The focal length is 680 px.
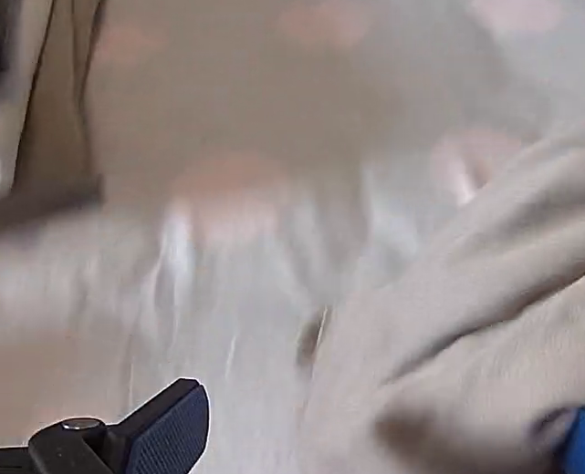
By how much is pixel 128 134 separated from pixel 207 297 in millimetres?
133

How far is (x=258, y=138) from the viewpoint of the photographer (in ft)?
1.324

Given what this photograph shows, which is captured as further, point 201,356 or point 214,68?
point 214,68

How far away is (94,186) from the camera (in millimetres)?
383

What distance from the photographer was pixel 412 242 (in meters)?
0.348

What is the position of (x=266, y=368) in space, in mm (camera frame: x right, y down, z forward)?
(-12, 60, 310)

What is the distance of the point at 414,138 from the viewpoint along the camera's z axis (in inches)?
15.63

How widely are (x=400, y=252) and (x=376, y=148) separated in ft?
0.251

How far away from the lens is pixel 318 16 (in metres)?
0.482

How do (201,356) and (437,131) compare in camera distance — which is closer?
(201,356)

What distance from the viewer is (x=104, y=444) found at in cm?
10.3

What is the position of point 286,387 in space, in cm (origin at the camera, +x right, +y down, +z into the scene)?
(-0.4, 6.8, 30.3)

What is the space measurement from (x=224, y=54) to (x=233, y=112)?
0.208 ft

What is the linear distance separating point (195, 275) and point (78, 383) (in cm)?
8.1

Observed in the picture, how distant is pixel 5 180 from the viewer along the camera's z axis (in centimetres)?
32.2

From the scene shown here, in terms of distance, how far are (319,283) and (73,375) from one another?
0.426ft

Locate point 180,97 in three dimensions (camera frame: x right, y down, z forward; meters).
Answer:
(-0.073, -0.090, 0.431)

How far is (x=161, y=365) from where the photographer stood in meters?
0.315

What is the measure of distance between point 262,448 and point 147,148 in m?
0.200

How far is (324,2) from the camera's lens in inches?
19.42
